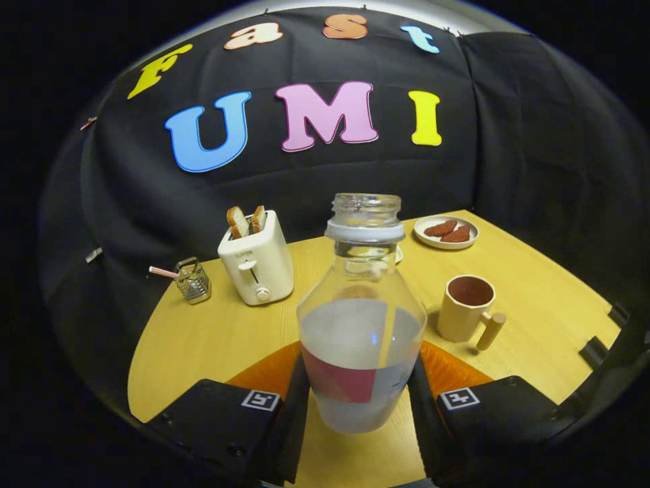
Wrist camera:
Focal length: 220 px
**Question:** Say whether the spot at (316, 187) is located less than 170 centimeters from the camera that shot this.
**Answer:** Yes

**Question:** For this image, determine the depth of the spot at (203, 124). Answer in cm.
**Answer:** 56.1 centimeters

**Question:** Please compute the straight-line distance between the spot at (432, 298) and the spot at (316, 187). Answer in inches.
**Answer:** 22.2 inches

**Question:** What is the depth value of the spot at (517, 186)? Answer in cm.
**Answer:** 71.6 centimeters

